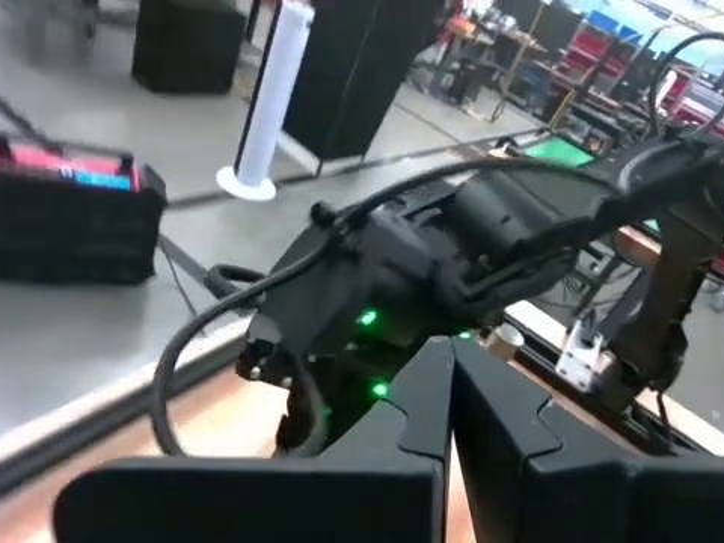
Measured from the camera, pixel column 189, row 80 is 3.46 metres away.
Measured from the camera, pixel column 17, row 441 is 0.37 metres away.
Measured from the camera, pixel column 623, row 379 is 0.63 metres away.
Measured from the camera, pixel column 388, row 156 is 4.02 metres away.
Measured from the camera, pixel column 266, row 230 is 2.49 metres away.
